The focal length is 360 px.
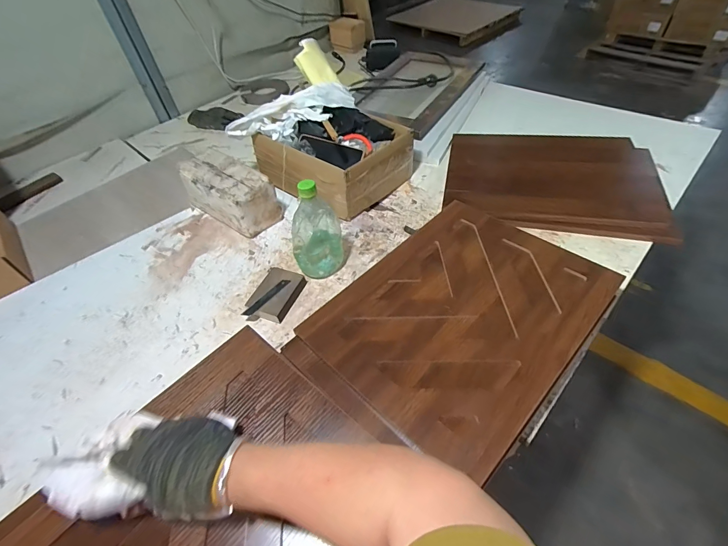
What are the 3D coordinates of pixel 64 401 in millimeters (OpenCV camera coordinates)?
(-489, 209, 595)

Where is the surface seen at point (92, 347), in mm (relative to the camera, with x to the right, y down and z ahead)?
(-503, 137, 676)

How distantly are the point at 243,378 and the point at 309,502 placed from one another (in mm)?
242

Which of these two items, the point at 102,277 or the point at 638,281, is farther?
the point at 638,281

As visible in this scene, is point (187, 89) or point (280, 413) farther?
point (187, 89)

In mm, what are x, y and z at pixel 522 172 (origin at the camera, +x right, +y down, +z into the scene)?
(396, -251, 910)

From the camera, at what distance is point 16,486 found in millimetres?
511

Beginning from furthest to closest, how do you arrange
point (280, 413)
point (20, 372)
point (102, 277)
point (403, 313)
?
1. point (102, 277)
2. point (20, 372)
3. point (403, 313)
4. point (280, 413)

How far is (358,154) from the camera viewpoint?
821 millimetres

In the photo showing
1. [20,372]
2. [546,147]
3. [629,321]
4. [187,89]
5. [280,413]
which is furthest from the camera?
[629,321]

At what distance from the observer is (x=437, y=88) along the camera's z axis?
1154 millimetres

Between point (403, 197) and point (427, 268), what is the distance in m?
0.301

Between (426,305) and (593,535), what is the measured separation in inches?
42.35

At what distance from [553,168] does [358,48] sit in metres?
1.065

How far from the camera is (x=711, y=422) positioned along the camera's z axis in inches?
52.70

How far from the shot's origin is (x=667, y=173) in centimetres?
84.3

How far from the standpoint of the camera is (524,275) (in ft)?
2.023

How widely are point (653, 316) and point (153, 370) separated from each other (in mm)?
2153

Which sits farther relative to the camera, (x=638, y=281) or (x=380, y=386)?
(x=638, y=281)

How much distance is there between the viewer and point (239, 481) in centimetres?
32.9

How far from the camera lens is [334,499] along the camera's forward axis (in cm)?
27.2

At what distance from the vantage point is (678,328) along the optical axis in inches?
67.61

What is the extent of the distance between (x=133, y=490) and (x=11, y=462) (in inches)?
13.75
